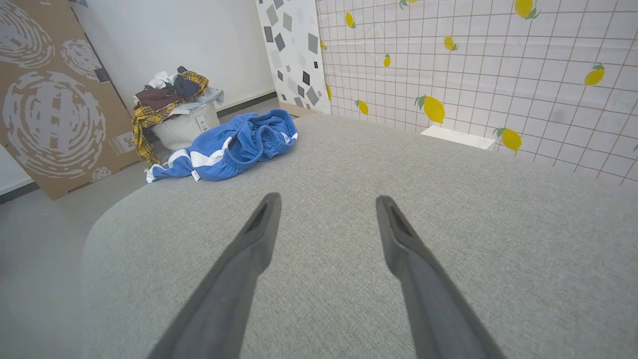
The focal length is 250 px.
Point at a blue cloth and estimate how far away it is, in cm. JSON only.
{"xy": [249, 140], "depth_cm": 36.8}
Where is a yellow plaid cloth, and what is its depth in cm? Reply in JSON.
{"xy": [145, 118], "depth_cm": 117.7}
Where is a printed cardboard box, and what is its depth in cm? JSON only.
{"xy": [65, 123], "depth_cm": 116.8}
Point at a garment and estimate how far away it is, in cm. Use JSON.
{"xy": [156, 98], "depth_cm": 117.0}
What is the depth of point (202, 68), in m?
1.673
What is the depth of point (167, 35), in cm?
148.3
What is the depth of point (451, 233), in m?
0.214
